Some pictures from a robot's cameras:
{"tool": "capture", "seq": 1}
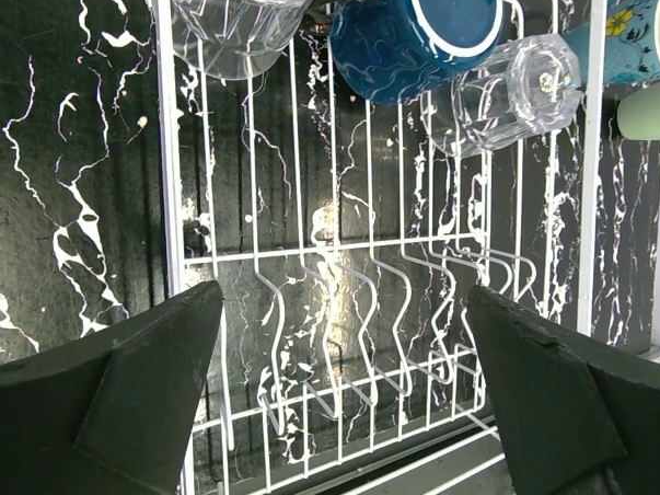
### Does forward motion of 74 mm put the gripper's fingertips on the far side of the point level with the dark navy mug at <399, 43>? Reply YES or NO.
NO.

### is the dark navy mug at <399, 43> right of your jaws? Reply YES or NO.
YES.

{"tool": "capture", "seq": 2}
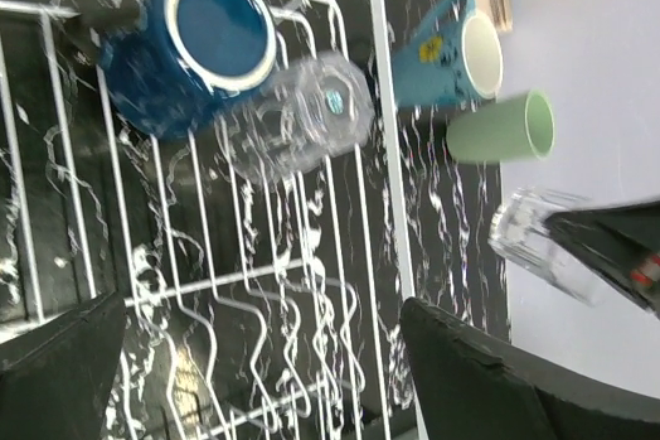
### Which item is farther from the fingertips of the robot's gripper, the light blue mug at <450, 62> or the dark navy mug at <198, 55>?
light blue mug

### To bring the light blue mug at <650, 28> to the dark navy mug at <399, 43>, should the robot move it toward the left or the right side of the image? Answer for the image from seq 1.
left

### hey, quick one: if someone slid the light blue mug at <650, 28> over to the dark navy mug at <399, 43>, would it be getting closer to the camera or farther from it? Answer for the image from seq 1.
closer

